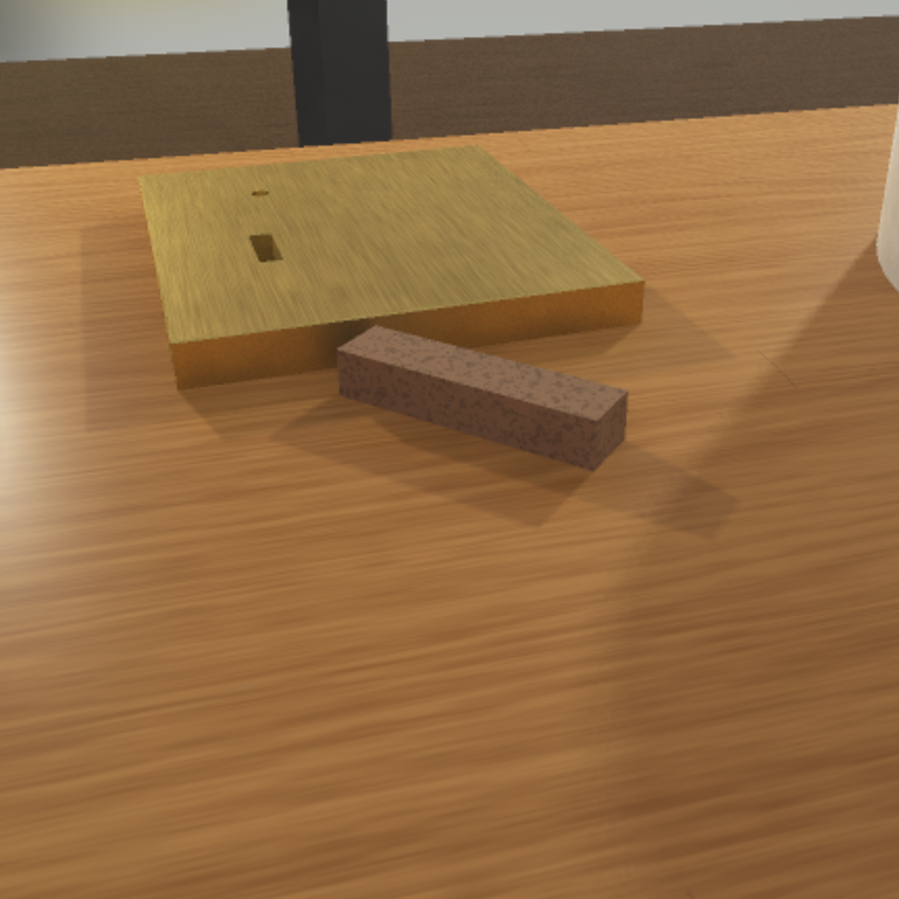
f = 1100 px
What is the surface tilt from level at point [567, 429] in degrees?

90

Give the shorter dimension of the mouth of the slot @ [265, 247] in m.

0.007

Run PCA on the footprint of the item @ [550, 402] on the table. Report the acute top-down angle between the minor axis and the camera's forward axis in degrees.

32

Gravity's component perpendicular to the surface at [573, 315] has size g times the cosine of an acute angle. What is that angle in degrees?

90

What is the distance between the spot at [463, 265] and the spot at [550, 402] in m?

0.090

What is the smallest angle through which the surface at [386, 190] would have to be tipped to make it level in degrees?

0

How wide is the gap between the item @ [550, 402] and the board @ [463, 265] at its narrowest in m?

0.005

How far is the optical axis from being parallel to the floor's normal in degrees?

59

